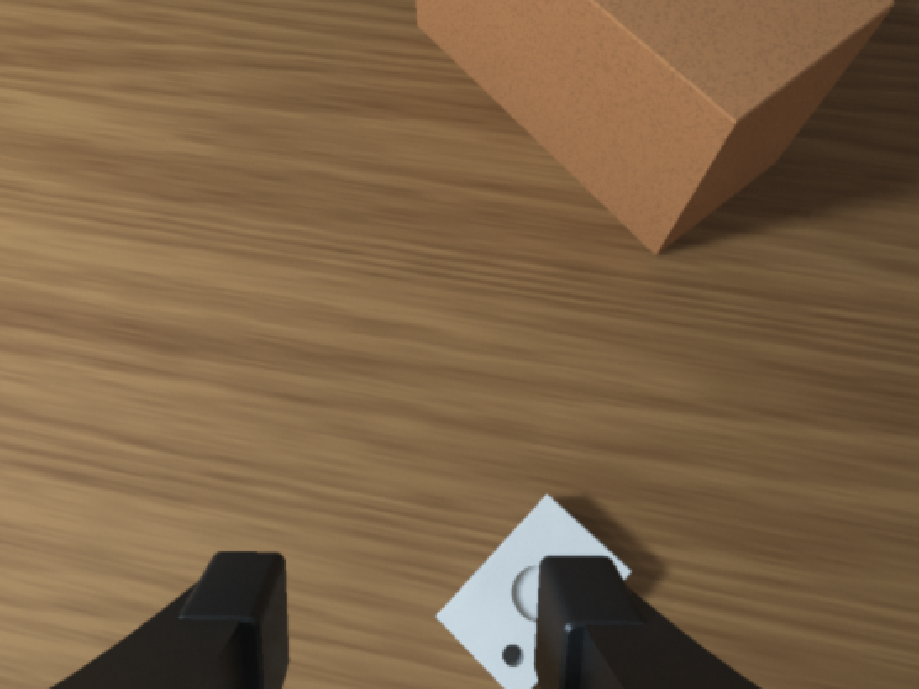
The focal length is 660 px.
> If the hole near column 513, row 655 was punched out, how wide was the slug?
0.4 inches.
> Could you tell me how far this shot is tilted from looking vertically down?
20 degrees.
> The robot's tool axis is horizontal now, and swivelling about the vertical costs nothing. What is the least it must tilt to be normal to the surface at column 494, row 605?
90 degrees.
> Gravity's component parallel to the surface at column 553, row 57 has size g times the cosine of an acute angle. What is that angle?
0 degrees.
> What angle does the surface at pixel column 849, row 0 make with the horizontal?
0 degrees.
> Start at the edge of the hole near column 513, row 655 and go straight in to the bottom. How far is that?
0.6 inches.
